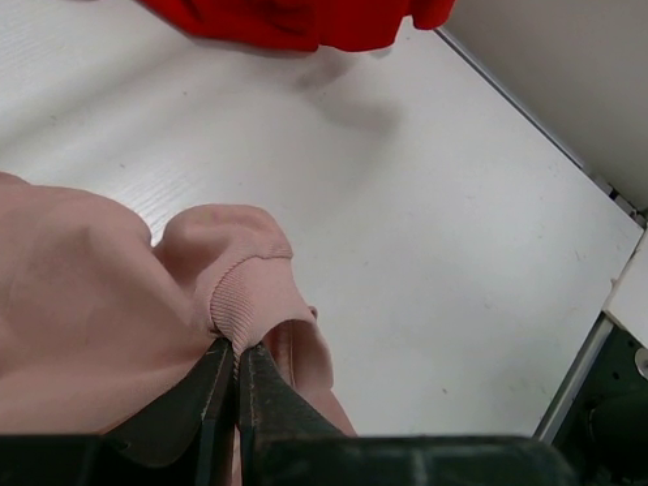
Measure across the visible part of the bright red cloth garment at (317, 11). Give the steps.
True size ≈ 22.9 cm
Endpoints: (158, 11), (449, 11)
Apparent size = 449 - 158 = 291 px
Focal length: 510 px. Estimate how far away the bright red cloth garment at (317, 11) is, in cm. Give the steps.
Distance from the camera = focal length × true size / apparent size = 510 × 22.9 / 291 = 40.1 cm
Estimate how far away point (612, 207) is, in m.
0.511
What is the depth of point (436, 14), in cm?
37.1
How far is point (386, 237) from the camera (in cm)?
40.8
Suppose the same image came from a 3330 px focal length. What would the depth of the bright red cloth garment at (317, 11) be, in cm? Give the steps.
Distance from the camera = focal length × true size / apparent size = 3330 × 22.9 / 291 = 262.1 cm
